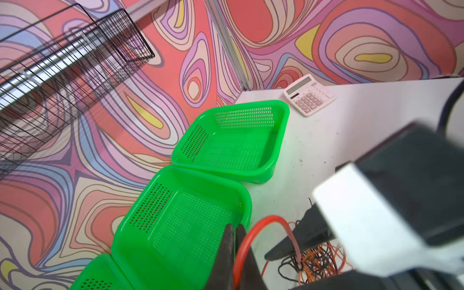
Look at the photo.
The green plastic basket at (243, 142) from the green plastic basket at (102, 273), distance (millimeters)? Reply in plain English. Taking depth into account, the green plastic basket at (243, 142) and the green plastic basket at (102, 273) are 537 mm apart.
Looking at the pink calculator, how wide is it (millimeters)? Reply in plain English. Side to side, the width of the pink calculator is about 122 mm.
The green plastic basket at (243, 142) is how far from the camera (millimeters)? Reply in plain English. The camera is separated from the green plastic basket at (243, 142) by 591 mm.
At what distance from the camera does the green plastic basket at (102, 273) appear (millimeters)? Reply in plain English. The green plastic basket at (102, 273) has a depth from the camera of 442 mm.
